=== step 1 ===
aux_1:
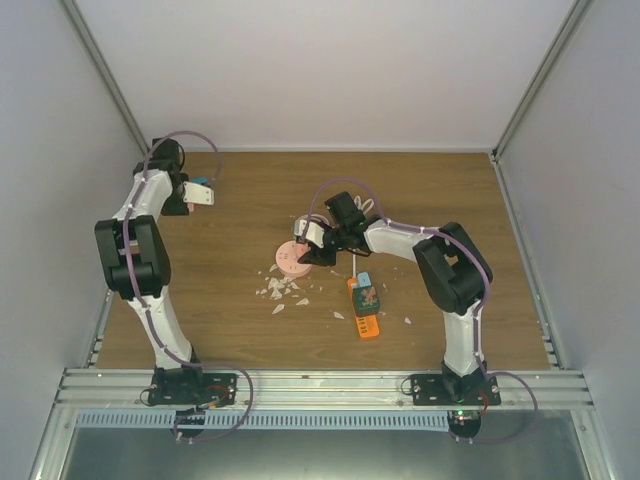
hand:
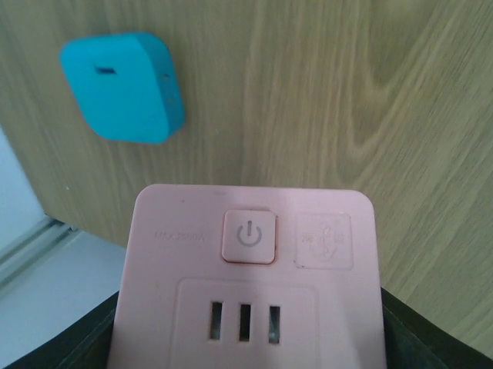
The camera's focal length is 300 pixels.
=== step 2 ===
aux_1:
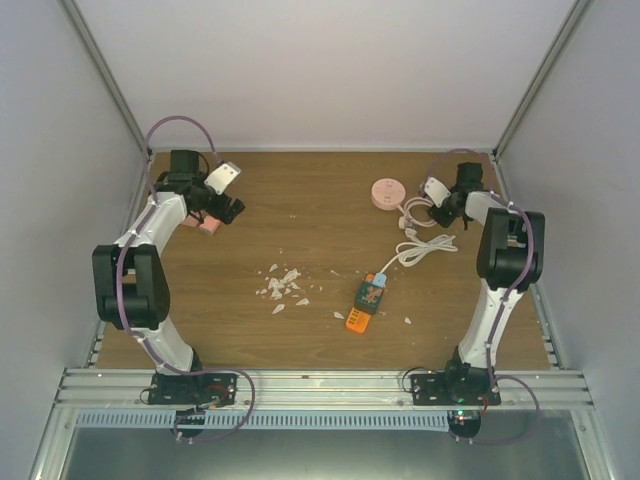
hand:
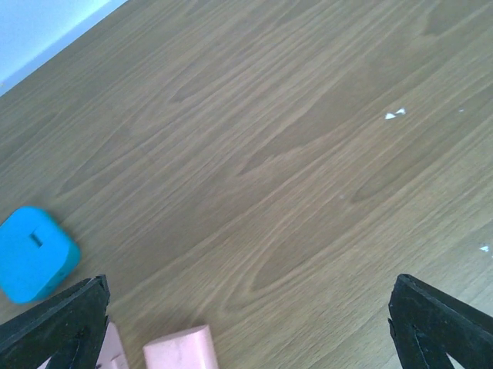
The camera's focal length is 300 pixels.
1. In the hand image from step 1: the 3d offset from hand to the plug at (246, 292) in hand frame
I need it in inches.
Left 0.0 in, then up 0.9 in, then back 0.9 in.
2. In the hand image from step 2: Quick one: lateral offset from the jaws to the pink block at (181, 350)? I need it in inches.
Left 1.6 in.
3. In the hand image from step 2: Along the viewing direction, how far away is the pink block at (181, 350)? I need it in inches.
7.4 in.
